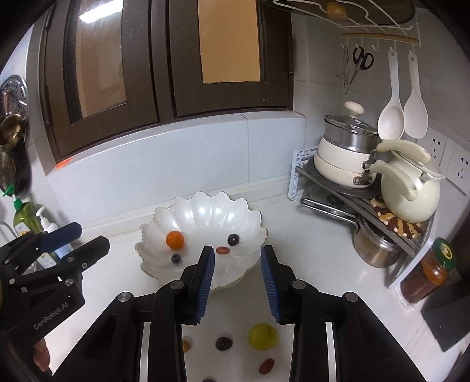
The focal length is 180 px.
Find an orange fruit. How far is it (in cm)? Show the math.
Location: (175, 239)
Endpoints: (175, 230), (175, 250)
Size in pixels = 250 - 230 = 20 px
Physical size ≈ 4.6 cm
Depth = focal length × physical size / size in pixels = 180 × 4.6 / 20 = 41.4 cm
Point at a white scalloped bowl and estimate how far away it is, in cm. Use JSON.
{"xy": [205, 212], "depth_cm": 47.9}
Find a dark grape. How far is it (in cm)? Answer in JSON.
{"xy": [224, 343], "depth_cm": 22.6}
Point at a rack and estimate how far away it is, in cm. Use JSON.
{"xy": [366, 202], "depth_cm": 32.5}
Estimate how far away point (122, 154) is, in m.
0.36
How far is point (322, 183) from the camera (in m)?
0.40
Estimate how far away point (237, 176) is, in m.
0.51
